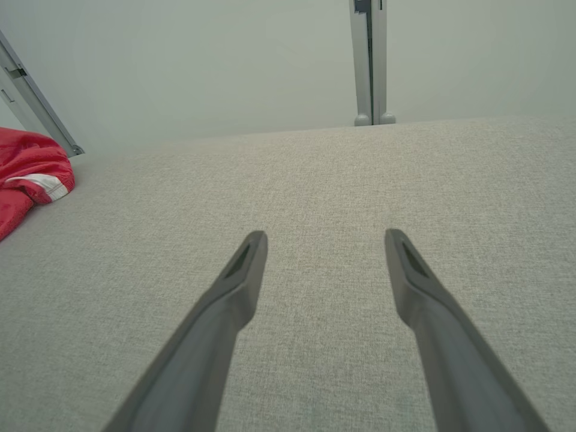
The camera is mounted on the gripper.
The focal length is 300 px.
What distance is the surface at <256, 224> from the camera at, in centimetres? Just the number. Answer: 28.9
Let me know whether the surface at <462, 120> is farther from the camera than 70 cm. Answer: No
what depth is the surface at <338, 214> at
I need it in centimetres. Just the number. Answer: 27.4
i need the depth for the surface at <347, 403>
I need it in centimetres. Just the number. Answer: 16.5
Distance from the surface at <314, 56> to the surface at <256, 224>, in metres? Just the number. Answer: 0.585
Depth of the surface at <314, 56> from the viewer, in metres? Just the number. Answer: 0.709
